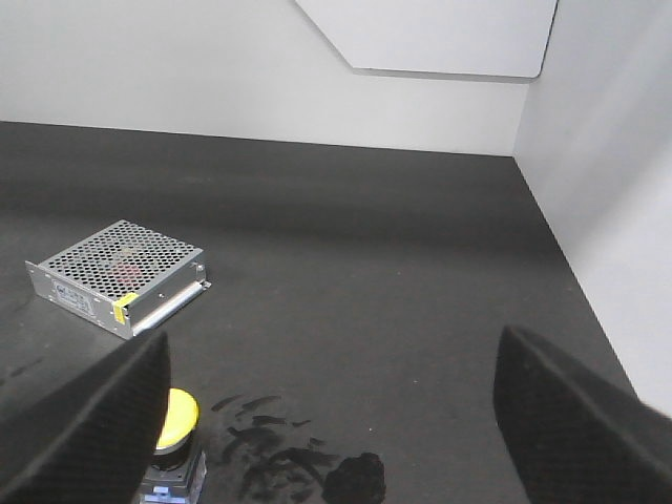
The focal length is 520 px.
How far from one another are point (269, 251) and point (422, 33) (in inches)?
14.77

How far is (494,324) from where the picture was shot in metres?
0.48

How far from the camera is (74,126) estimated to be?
86.3cm

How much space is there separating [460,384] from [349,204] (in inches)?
12.20

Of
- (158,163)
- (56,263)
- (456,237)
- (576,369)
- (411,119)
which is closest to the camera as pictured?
(576,369)

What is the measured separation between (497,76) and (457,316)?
42.0 cm

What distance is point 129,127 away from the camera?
0.86 metres

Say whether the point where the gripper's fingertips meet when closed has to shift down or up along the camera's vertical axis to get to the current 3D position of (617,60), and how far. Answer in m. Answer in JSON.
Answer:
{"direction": "up", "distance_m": 0.197}

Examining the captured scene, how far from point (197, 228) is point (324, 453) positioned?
328 millimetres

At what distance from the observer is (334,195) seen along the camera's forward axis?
687mm

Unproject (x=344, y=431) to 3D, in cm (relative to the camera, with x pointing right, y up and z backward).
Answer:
(1.0, -14.0, -37.6)

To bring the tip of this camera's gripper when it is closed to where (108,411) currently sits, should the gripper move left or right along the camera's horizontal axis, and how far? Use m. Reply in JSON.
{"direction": "left", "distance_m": 0.038}

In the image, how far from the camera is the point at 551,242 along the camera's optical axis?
0.60 meters

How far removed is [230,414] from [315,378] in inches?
2.80

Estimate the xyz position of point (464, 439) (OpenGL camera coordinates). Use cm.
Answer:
(9.5, -14.5, -37.2)

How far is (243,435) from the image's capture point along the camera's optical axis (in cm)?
37.1

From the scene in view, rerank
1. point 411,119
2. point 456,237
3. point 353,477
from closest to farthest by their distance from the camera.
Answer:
point 353,477
point 456,237
point 411,119

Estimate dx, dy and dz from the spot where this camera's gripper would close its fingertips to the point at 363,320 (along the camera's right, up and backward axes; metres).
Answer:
(0.030, -0.048, -0.357)

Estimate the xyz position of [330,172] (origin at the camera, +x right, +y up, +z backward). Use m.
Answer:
(-0.001, 0.091, -0.750)

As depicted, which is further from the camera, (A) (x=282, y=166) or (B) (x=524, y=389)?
(A) (x=282, y=166)

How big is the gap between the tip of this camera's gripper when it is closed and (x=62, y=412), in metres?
0.06

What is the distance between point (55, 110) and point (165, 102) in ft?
0.62

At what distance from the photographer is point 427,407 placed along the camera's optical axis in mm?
395

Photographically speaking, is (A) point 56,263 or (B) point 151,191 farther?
(B) point 151,191

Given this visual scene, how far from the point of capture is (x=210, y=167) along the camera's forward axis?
0.75m

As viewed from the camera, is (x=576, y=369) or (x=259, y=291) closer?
(x=576, y=369)

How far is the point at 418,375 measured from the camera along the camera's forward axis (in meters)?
0.42
